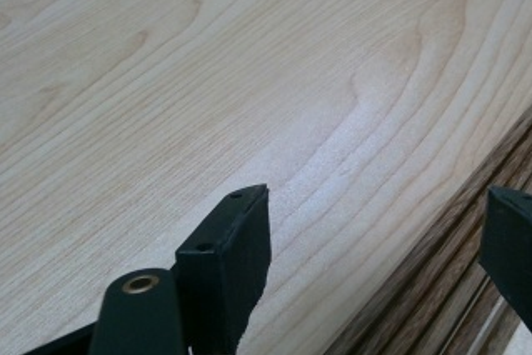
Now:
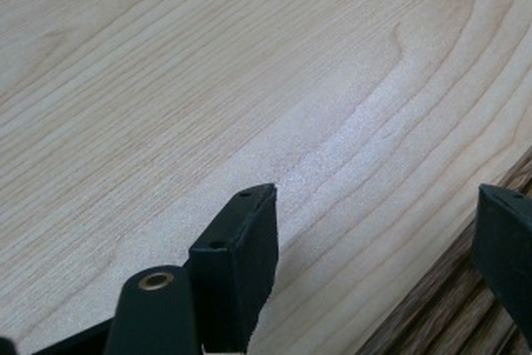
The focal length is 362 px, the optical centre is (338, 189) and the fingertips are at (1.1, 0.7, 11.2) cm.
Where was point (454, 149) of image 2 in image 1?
[401, 183]
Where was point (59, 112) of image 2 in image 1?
[52, 160]
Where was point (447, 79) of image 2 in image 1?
[396, 121]
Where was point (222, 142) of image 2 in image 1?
[199, 183]
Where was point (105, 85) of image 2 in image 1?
[95, 135]
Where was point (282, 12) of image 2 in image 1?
[252, 65]
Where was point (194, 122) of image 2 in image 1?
[174, 165]
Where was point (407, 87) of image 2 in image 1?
[361, 130]
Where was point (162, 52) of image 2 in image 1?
[146, 103]
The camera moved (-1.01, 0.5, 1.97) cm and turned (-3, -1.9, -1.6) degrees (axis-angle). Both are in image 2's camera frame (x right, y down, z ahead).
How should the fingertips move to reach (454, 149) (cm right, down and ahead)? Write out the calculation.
In image 1: (401, 183)
Lens distortion: small
Without the rotation = (401, 183) rotated by (3, 1.9, 1.6) degrees = (414, 166)
Parallax in x = 414 - 454 = -40 px
Pixels from centre = 414 - 338 = 76 px
Depth = (focal length * move right - pixels from centre * move ahead) / parallax = (362 * (-1.01) - 76 * 1.97) / (-40) = (-365.62 - 149.72) / (-40) = -515.34 / (-40) = 12.9 cm
Right of the camera = (x - centre x) * depth / focal length = (454 - 338) * 12.9 / 362 = 4.1 cm
Down from the camera = (y - centre y) * depth / focal length = (149 - 189) * 12.9 / 362 = -1.4 cm
Offset = (right, down, depth) - fingertips = (4.1, -1.4, 12.9) - (1.1, 0.7, 11.2) = (3.0, -2.1, 1.7) cm
Would the fingertips close on that exact spot? no
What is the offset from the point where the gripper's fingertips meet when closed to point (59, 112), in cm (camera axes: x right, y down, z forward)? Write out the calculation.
In image 1: (52, 160)
Lens distortion: small
Without the rotation = (52, 160) rotated by (3, 1.9, 1.6) degrees = (71, 134)
Parallax in y = 134 - 112 = 22 px
Pixels from centre = 134 - 189 = -55 px
Depth = (focal length * move down - pixels from centre * move ahead) / parallax = (362 * 0.5 - (-55) * 1.97) / 22 = (181 - (-108.35)) / 22 = 289.35 / 22 = 13.2 cm
Right of the camera = (x - centre x) * depth / focal length = (59 - 338) * 13.2 / 362 = -10.2 cm
Down from the camera = (y - centre y) * depth / focal length = (112 - 189) * 13.2 / 362 = -2.8 cm
Offset = (right, down, depth) - fingertips = (-10.2, -2.8, 13.2) - (1.1, 0.7, 11.2) = (-11.3, -3.5, 2.0) cm
Would the fingertips close on that exact spot? no
